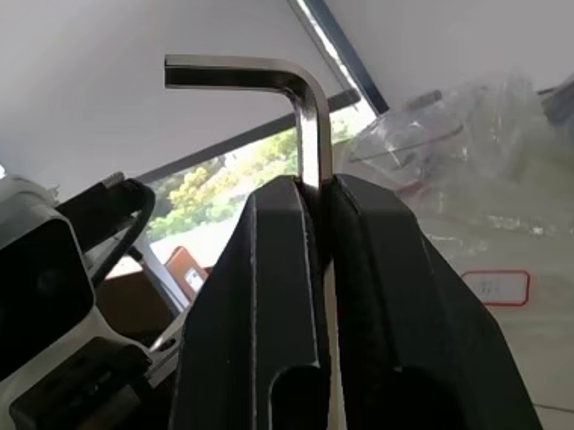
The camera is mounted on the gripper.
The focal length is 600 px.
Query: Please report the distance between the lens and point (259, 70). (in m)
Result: about 0.105 meters
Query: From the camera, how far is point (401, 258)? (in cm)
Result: about 7.4 centimeters
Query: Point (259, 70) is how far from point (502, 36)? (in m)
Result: about 0.798 meters
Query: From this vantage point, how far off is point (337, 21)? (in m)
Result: about 0.902 meters
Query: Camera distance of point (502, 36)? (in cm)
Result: about 81.5 centimeters
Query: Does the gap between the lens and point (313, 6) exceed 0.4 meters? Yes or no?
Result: yes
